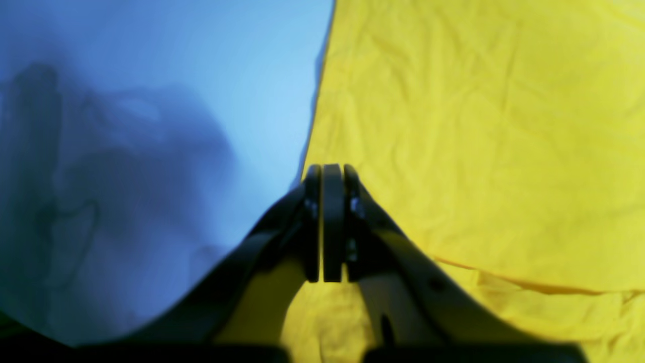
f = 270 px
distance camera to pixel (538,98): 20.7 cm
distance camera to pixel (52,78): 23.4 cm
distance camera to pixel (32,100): 23.4 cm
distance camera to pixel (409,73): 22.1 cm
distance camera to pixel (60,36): 23.6 cm
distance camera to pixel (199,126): 23.7 cm
